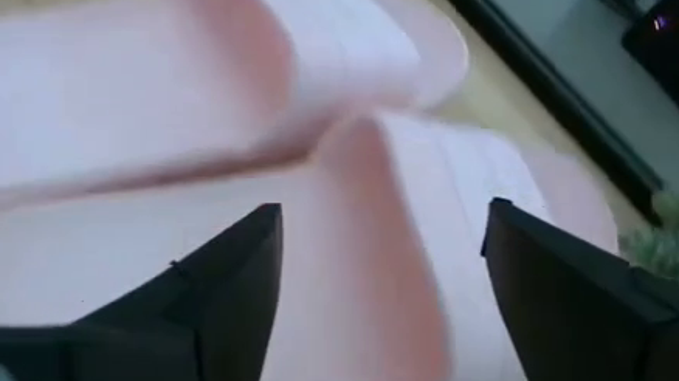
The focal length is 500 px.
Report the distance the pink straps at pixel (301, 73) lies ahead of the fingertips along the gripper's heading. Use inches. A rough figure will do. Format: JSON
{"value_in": 3}
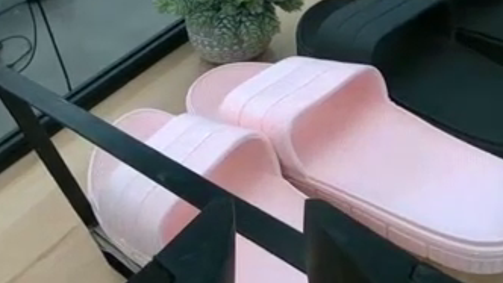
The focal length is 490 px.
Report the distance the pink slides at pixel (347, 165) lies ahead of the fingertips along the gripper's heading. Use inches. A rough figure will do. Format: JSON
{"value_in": 7}
